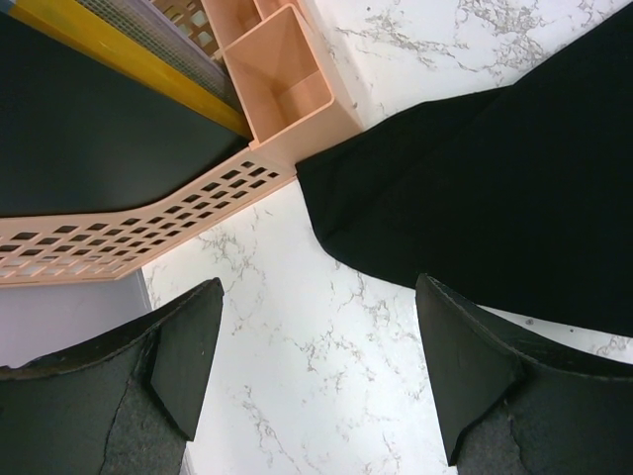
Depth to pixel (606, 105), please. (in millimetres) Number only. 270
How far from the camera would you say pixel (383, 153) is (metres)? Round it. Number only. 0.32
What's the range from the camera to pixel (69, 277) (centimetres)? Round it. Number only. 37
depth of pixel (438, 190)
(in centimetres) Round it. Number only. 31
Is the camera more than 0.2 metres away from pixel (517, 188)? Yep.
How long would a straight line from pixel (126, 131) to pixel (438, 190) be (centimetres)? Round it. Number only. 22
